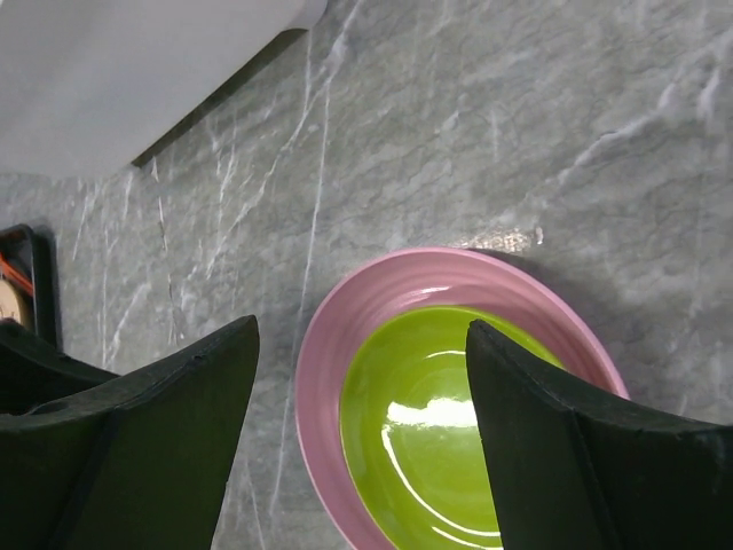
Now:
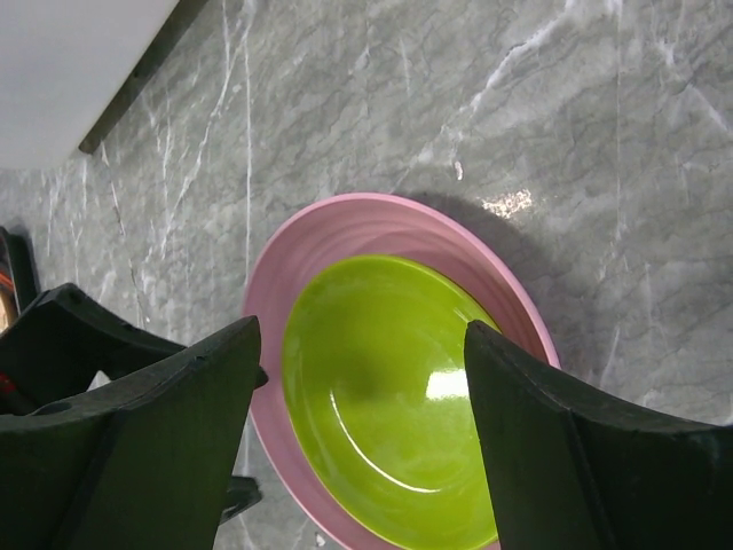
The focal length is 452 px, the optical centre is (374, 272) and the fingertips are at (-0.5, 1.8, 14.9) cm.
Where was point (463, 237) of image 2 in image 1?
[541, 294]
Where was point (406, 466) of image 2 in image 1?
[458, 507]
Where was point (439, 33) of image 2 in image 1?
[531, 110]
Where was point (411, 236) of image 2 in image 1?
[486, 290]
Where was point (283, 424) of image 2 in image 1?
[331, 455]
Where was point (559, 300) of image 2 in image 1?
[629, 365]
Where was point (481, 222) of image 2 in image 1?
[558, 286]
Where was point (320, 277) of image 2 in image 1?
[388, 320]
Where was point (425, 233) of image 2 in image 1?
[500, 288]
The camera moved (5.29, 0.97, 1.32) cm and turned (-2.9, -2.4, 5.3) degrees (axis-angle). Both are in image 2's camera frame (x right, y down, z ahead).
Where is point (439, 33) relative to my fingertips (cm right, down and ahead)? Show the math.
Match in image 1: (531, 110)
Lens distortion: small
With the camera's turn undone = (531, 110) rotated by (2.9, 2.4, -5.3) degrees = (539, 66)
Disparity in x = 539 - 439 = 100 px
Pixels from centre = 539 - 374 = 165 px
Depth = (focal length * move right - pixels from centre * move ahead) / disparity = (452 * 5.29 - 165 * 1.32) / 100 = (2391.08 - 217.8) / 100 = 2173.28 / 100 = 21.7 cm
Right of the camera = (x - centre x) * depth / focal length = (439 - 374) * 21.7 / 452 = 3.1 cm
Down from the camera = (y - centre y) * depth / focal length = (33 - 272) * 21.7 / 452 = -11.5 cm
From the fingertips = (right, down, depth) - fingertips = (3.1, -11.5, 21.7) - (-0.5, 1.8, 14.9) = (3.6, -13.3, 6.8) cm
Between the fingers? no
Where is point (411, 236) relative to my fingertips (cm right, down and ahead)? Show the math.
Match in image 1: (486, 290)
Lens distortion: small
With the camera's turn undone = (486, 290) rotated by (2.9, 2.4, -5.3) degrees = (506, 256)
Disparity in x = 506 - 411 = 95 px
Pixels from centre = 506 - 374 = 132 px
Depth = (focal length * move right - pixels from centre * move ahead) / disparity = (452 * 5.29 - 132 * 1.32) / 95 = (2391.08 - 174.24) / 95 = 2216.84 / 95 = 23.3 cm
Right of the camera = (x - centre x) * depth / focal length = (411 - 374) * 23.3 / 452 = 1.9 cm
Down from the camera = (y - centre y) * depth / focal length = (236 - 272) * 23.3 / 452 = -1.9 cm
From the fingertips = (right, down, depth) - fingertips = (1.9, -1.9, 23.3) - (-0.5, 1.8, 14.9) = (2.4, -3.7, 8.4) cm
Between the fingers? no
